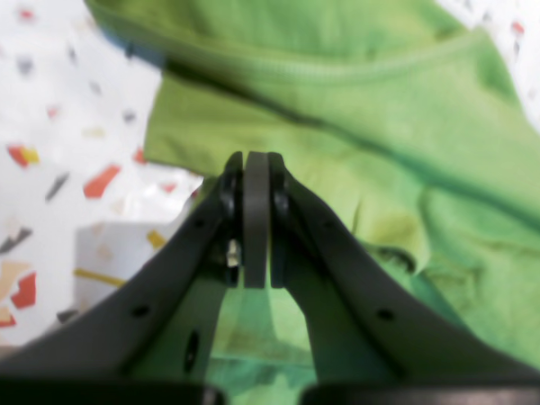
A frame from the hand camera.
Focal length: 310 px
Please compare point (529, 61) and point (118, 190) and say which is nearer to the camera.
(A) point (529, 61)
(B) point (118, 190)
(B)
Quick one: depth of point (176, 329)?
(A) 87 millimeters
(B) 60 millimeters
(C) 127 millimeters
(B)
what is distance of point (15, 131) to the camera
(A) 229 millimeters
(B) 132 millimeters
(B)
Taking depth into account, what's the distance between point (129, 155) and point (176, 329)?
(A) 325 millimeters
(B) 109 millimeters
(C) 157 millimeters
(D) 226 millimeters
(B)
